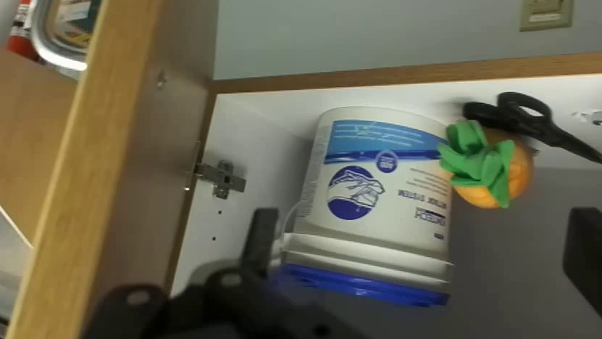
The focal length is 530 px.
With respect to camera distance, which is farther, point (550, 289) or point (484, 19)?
point (484, 19)

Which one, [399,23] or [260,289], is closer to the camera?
[260,289]

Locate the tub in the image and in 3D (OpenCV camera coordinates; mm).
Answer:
(378, 181), at (78, 12, 533)

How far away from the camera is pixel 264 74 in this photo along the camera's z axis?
1.082 meters

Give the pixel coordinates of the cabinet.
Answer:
(429, 72)

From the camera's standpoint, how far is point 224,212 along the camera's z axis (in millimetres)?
637

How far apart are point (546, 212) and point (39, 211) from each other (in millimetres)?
563

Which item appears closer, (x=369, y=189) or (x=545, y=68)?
(x=545, y=68)

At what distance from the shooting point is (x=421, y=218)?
53.3 centimetres

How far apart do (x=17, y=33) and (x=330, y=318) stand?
1771 mm

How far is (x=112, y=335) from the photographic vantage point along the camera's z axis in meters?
0.098

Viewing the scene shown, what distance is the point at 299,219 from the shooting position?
57.7 cm

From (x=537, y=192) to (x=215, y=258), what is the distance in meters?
0.408

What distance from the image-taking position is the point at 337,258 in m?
0.526

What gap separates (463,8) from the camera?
34.16 inches

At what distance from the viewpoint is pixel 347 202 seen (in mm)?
535

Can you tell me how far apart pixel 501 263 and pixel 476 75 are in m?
0.318

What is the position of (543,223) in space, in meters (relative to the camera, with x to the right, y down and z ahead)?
(0.301, 0.066, 0.652)

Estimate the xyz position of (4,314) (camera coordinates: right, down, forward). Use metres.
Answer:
(-0.402, 0.197, 0.736)

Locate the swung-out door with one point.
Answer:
(138, 115)
